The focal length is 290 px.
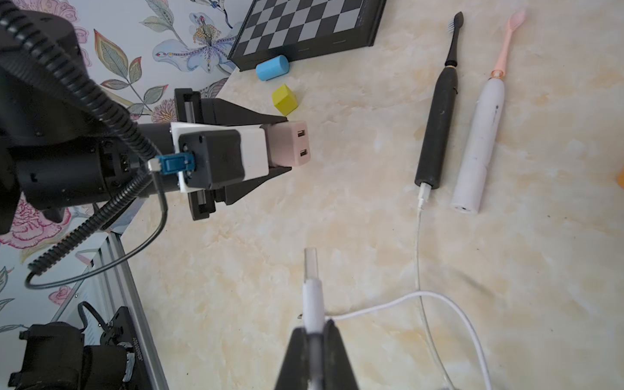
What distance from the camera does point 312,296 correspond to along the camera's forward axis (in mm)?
96

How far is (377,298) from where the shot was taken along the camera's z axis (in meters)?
0.30

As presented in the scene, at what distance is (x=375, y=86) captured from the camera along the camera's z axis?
15.64 inches

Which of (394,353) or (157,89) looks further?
(157,89)

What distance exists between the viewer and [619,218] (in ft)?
0.72

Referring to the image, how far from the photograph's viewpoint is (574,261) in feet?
0.74

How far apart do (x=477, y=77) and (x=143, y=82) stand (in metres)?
0.61

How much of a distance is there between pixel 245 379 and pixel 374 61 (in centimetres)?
42.5

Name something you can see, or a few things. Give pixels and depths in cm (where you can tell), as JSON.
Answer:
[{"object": "yellow block", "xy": [285, 99], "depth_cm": 45.6}, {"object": "blue cylinder", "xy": [271, 68], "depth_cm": 51.0}, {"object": "black electric toothbrush", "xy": [440, 126], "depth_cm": 30.2}, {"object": "white USB plug", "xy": [311, 287], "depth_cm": 9.8}, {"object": "pink two-port USB charger", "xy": [290, 143]}]

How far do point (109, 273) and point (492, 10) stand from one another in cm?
77.5

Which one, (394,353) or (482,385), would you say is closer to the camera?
(482,385)

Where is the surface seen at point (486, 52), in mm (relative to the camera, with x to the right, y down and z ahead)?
(201, -154, 327)

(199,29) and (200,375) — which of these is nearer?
(200,375)

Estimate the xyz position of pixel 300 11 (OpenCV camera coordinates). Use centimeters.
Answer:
(-2.0, -30.4, 50.2)

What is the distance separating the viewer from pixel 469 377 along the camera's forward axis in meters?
0.24

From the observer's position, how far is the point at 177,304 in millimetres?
463

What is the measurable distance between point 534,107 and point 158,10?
0.65 meters

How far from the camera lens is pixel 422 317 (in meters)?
0.27
